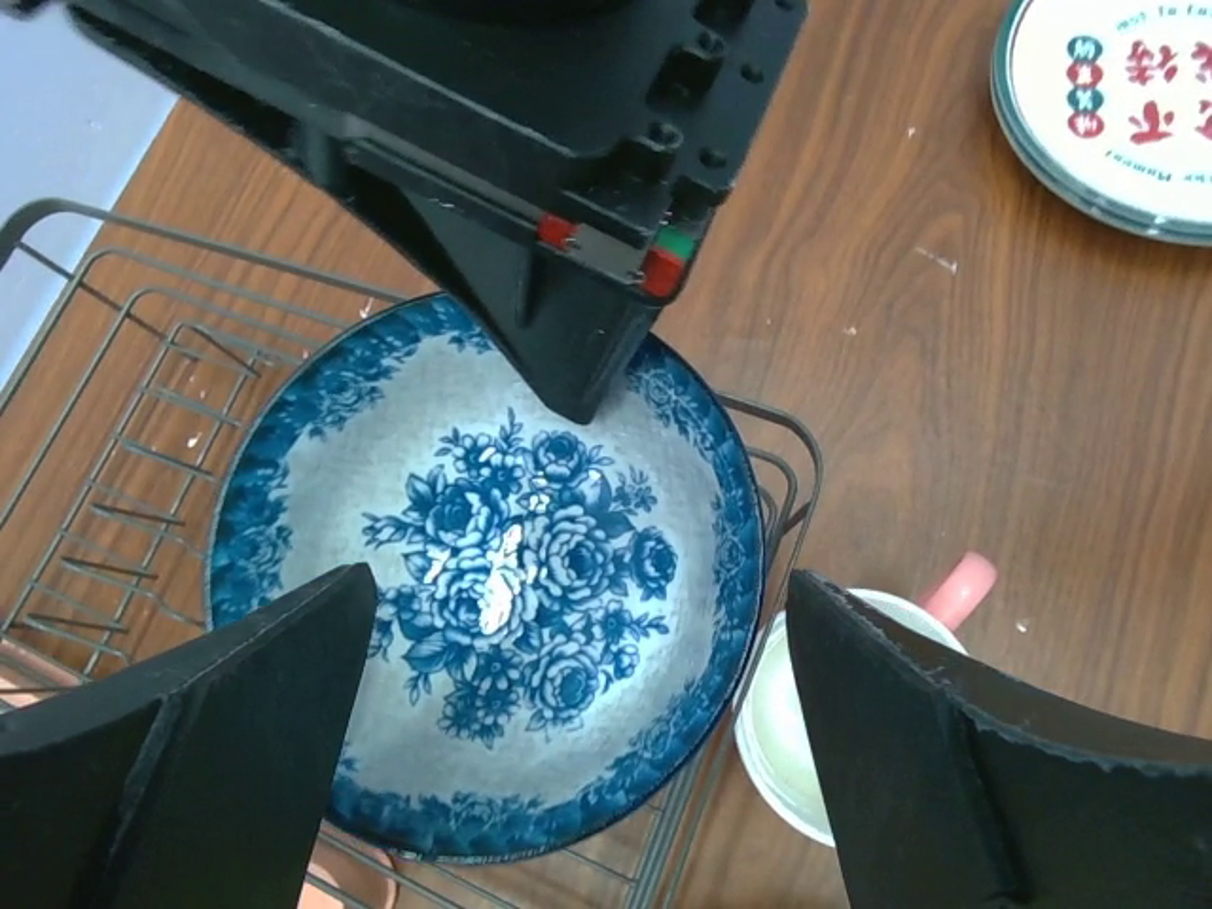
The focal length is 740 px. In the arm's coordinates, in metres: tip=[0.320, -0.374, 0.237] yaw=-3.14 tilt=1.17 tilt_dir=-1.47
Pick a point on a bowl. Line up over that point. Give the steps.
Bowl: pixel (565, 569)
Spot straight below the gripper: (616, 606)
Offset right in the picture ≈ -0.014 m
Offset up in the picture ≈ 0.010 m
Picture right, in the arm's axes = (cos(yaw), sin(yaw)) = (cos(-3.14), sin(-3.14)) = (-1.000, -0.002)
Picture up, in the arm's axes = (-sin(yaw), cos(yaw)) = (0.002, -1.000)
Move = offset right × picture right + offset up × picture up = -0.014 × (-1.000, -0.002) + 0.010 × (0.002, -1.000) = (0.014, -0.010) m
Target = tip + move = (0.320, -0.374) + (0.014, -0.010) = (0.334, -0.384) m
Length of the move = √(0.014² + (-0.010)²) = 0.017 m
Lined up before moving (within 0.02 m)? 0.017 < 0.02, so yes
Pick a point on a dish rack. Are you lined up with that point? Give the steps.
Dish rack: pixel (171, 336)
Spot straight below the gripper: (616, 606)
Offset right in the picture ≈ -0.320 m
Offset up in the picture ≈ 0.195 m
Picture right, in the arm's axes = (cos(yaw), sin(yaw)) = (cos(-3.14), sin(-3.14)) = (-1.000, -0.002)
Picture up, in the arm's axes = (-sin(yaw), cos(yaw)) = (0.002, -1.000)
Move = offset right × picture right + offset up × picture up = -0.320 × (-1.000, -0.002) + 0.195 × (0.002, -1.000) = (0.320, -0.194) m
Target = tip + move = (0.320, -0.374) + (0.320, -0.194) = (0.640, -0.568) m
Length of the move = √(0.320² + (-0.194)²) = 0.374 m
Lined up (within 0.02 m)? 0.374 ≥ 0.02, so no
